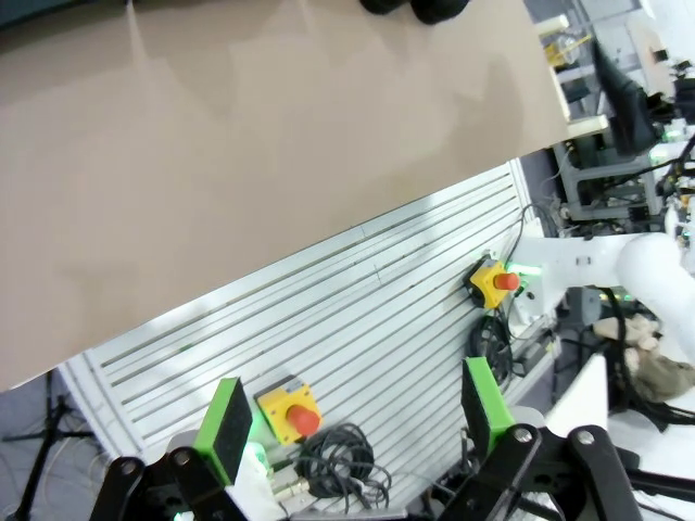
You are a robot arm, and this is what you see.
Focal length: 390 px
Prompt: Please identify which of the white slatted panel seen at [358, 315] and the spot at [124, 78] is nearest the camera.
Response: the spot at [124, 78]

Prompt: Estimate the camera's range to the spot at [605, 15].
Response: 2906 millimetres

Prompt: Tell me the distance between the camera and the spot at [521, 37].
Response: 749 millimetres

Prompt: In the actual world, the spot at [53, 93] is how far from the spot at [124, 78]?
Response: 83 millimetres

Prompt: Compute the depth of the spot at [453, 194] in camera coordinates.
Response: 798 millimetres

